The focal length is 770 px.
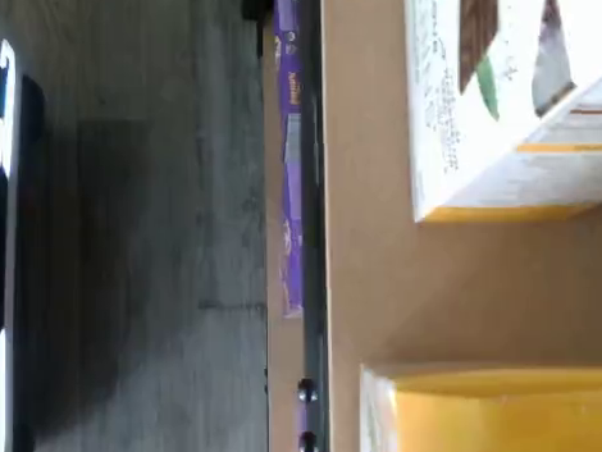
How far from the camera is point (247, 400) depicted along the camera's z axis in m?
0.952

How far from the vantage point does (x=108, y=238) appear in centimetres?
97.3

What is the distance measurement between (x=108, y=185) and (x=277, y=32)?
0.342m

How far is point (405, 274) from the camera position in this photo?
0.836 ft

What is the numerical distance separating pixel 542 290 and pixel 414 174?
0.058 meters

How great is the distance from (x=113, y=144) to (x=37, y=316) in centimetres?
23.3

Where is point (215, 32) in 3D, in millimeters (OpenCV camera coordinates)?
(-111, -252, 1029)

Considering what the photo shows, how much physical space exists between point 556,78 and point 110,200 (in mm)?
890

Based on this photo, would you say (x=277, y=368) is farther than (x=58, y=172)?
No

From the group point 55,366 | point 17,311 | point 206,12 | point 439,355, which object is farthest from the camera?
point 206,12

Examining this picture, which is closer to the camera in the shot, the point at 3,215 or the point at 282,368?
the point at 3,215

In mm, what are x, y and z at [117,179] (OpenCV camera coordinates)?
(-231, -58, 986)

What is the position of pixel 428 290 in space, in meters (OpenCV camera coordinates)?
(0.042, 0.021, 0.254)

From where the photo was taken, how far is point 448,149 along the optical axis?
8.24 inches

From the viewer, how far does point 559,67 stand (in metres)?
0.135

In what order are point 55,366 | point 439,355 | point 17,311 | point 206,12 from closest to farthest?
point 439,355
point 17,311
point 55,366
point 206,12

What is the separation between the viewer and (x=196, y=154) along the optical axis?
1.000m

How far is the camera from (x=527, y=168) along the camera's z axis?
18.3 centimetres

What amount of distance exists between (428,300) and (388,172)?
0.148 feet

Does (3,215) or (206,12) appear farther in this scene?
(206,12)

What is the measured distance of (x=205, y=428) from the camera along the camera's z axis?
3.093 ft

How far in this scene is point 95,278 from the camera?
37.94 inches

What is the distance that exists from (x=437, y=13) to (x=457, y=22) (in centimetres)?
2.3
